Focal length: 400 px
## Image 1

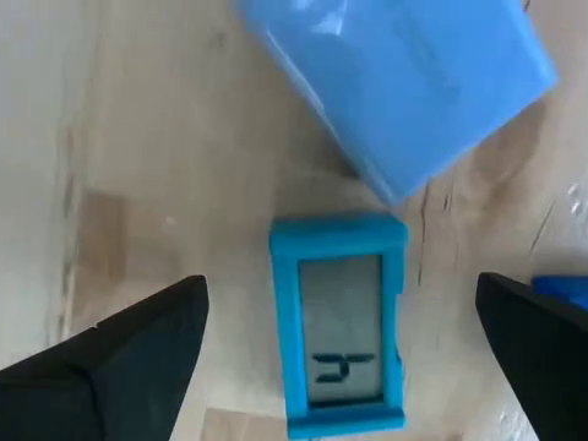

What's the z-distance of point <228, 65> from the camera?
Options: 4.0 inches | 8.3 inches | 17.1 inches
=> 4.0 inches
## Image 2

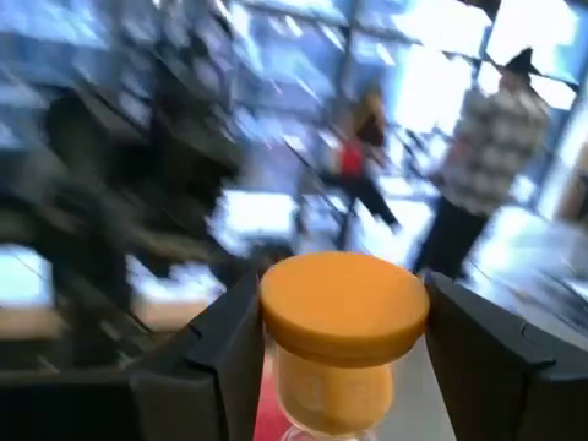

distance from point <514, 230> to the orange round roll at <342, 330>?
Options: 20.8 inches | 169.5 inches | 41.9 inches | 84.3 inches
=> 169.5 inches
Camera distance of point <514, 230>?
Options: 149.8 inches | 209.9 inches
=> 149.8 inches
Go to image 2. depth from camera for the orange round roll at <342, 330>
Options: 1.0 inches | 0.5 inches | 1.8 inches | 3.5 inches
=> 3.5 inches
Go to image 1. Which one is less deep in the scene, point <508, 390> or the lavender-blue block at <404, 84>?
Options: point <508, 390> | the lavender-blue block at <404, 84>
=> the lavender-blue block at <404, 84>
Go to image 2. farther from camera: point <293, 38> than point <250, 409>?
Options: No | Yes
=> Yes
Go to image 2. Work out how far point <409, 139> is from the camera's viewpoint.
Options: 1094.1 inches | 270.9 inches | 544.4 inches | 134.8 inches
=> 134.8 inches
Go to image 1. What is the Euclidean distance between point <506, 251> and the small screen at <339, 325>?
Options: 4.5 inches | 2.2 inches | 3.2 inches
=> 2.2 inches
